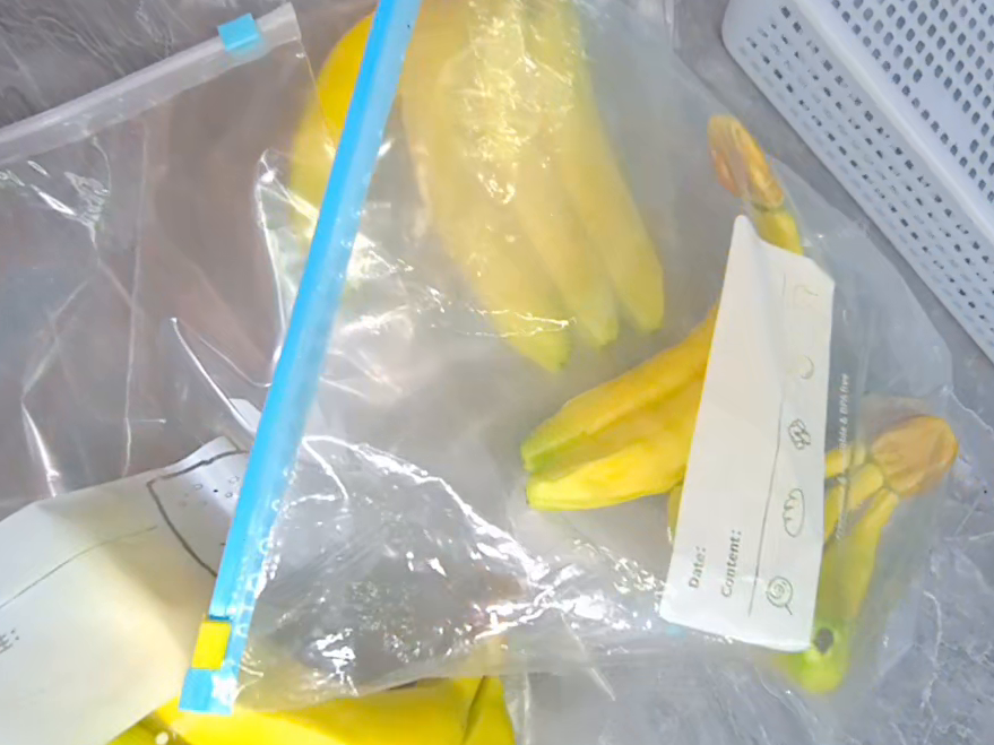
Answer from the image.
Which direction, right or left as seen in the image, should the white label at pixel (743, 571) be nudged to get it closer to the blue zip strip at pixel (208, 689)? left
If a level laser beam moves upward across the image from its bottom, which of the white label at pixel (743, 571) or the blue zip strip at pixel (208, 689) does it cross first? the blue zip strip
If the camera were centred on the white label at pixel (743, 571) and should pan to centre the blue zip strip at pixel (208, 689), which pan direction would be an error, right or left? right
